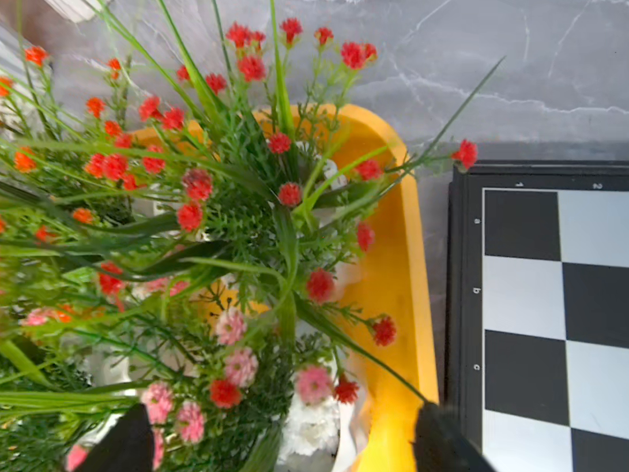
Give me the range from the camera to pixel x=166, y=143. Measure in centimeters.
13.8 centimeters.
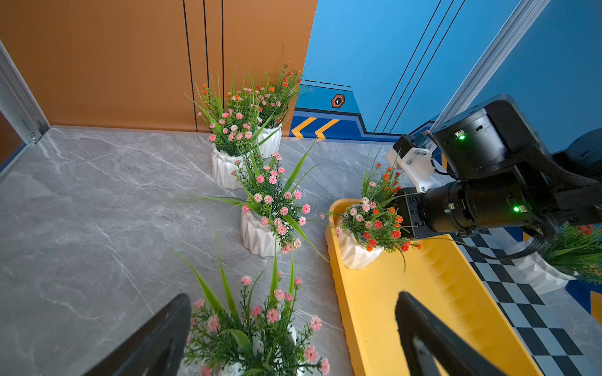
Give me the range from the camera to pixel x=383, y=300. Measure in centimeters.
36.9 centimeters.
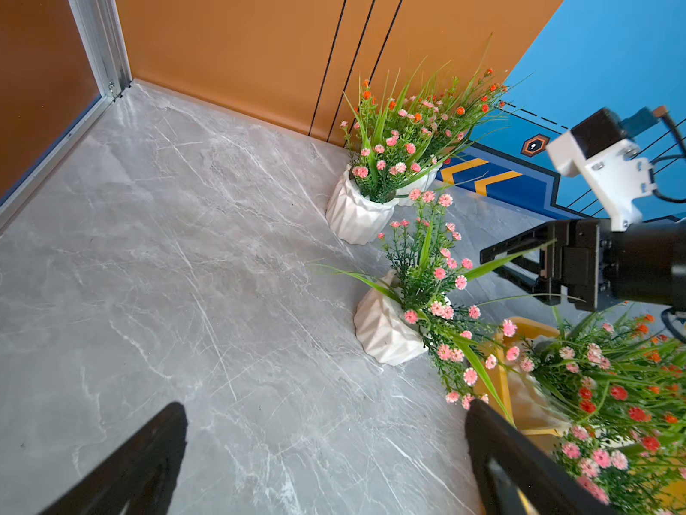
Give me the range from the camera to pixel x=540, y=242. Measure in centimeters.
26.2 centimeters.
